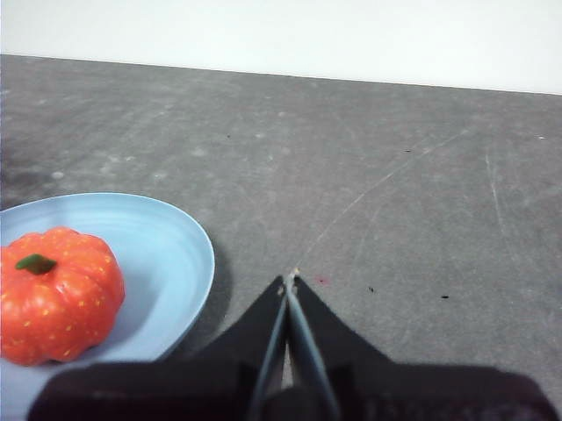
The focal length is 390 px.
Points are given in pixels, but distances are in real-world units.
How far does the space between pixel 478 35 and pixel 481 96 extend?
100mm

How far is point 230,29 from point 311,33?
0.14m

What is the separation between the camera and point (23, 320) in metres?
0.19

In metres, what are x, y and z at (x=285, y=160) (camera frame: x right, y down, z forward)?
(-0.003, -0.056, 0.451)

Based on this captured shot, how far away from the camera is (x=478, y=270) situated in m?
0.31

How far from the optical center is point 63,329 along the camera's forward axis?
0.661ft

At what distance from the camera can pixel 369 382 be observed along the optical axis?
0.178ft

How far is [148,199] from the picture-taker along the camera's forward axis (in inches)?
13.03

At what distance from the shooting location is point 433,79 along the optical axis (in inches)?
27.81

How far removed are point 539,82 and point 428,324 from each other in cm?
61.5

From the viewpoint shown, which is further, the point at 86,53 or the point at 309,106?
the point at 86,53

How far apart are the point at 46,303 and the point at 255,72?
62.2 cm

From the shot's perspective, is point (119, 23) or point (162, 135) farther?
point (119, 23)

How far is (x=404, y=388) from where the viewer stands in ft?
0.17

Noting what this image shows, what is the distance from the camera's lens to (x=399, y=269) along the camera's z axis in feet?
1.02

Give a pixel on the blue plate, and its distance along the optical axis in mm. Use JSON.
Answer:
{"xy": [180, 253], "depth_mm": 303}

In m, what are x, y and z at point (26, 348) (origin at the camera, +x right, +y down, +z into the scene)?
(-0.132, 0.070, 0.200)

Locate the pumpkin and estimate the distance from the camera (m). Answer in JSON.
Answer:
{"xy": [58, 294], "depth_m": 0.203}

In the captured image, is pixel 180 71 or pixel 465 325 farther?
pixel 180 71
